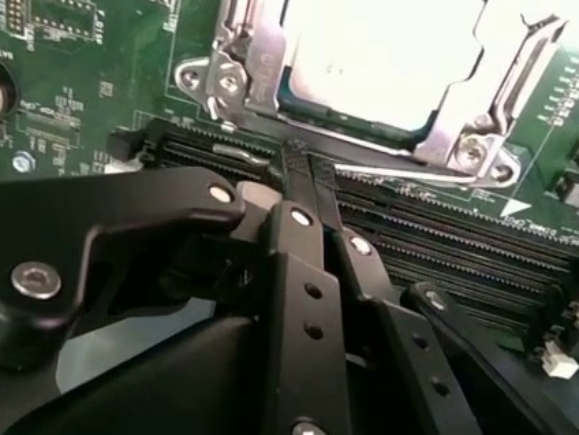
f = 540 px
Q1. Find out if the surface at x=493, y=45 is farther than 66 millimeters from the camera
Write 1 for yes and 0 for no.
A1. 1

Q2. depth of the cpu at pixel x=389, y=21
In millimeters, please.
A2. 133 millimeters

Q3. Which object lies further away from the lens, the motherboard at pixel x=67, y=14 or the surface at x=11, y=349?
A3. The motherboard at pixel x=67, y=14

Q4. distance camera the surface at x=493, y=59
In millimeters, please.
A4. 136 millimeters

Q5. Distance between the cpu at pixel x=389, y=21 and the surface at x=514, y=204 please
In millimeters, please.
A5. 68 millimeters

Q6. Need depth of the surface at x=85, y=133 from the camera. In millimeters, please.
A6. 171 millimeters

